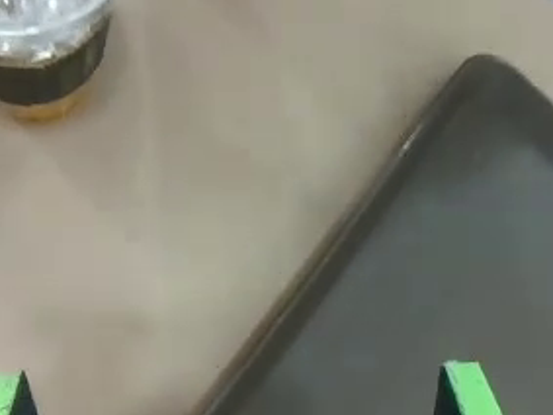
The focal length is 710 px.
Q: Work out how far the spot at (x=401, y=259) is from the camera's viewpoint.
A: 0.403 meters
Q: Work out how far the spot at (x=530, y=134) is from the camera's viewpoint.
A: 0.442 meters
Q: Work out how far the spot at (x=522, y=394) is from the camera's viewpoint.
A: 0.405 meters
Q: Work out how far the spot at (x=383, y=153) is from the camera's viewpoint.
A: 0.419 meters
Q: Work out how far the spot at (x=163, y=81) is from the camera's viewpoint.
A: 0.394 meters
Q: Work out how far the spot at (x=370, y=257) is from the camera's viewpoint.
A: 0.399 meters
